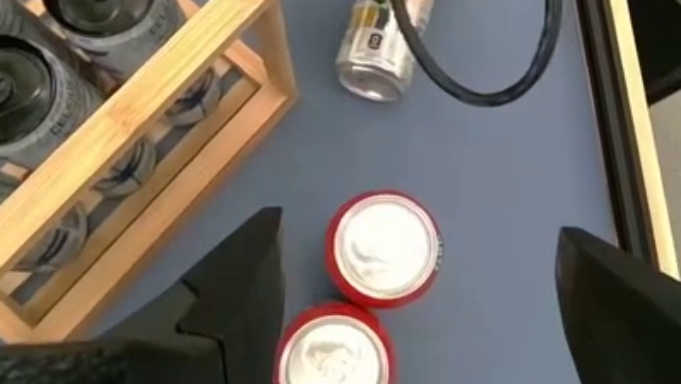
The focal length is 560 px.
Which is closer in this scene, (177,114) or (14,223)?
(14,223)

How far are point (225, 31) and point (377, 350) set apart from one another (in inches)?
6.70

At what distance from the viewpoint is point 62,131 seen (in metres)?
0.276

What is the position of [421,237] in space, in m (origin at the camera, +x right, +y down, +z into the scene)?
(0.043, 0.023, 0.287)

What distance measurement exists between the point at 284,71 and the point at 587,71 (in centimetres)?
24.8

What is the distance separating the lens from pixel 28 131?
0.859 ft

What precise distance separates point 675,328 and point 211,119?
37.9cm

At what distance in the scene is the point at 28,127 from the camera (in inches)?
10.44

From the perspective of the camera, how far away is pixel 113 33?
0.268 metres

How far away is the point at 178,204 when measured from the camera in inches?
15.59

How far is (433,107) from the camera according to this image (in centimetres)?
42.4

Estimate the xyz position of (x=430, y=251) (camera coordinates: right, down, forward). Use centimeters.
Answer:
(4.7, 3.0, 28.5)

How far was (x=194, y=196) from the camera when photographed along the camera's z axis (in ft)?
1.302

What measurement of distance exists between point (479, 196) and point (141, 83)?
259 millimetres

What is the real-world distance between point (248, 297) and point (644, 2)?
35.39 inches

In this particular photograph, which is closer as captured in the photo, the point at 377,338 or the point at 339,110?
the point at 377,338

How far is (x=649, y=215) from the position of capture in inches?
15.57

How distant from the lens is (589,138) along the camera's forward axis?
42.1 centimetres

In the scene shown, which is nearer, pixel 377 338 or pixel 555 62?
pixel 377 338

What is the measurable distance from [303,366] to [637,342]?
0.215 metres

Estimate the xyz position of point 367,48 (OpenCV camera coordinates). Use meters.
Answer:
(0.019, -0.099, 0.376)
